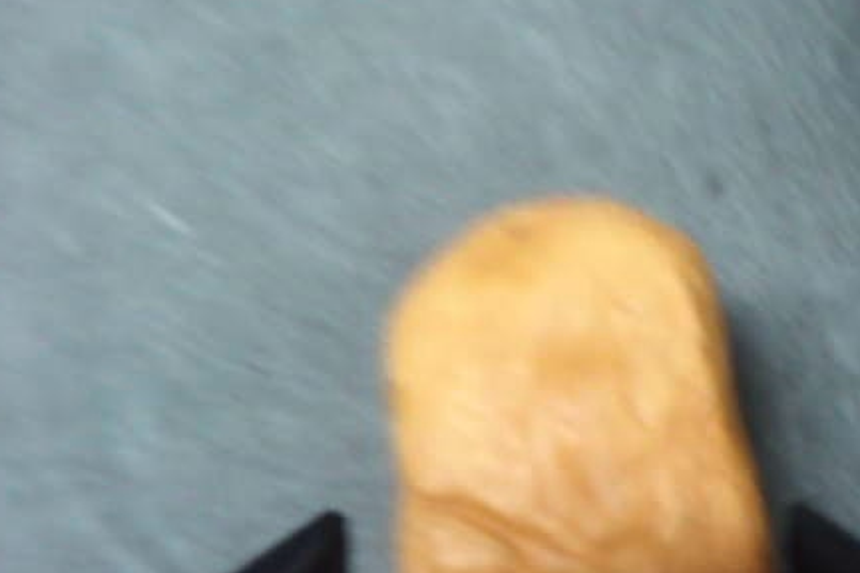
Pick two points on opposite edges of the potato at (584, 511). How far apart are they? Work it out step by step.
Real size ~ 4.4 cm
Endpoints: (397, 535), (759, 489)
Size in the image = sqrt((759 - 397)**2 + (535 - 489)**2) = 365 px
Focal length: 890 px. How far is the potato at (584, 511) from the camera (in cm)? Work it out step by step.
Distance = focal length * real size / size in the image = 890 * 4.4 / 365 = 10.7 cm
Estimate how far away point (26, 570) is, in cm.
14.6
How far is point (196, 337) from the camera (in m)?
0.156
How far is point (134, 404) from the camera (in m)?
0.153
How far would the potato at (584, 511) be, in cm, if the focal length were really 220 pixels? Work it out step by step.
Distance = focal length * real size / size in the image = 220 * 4.4 / 365 = 2.7 cm
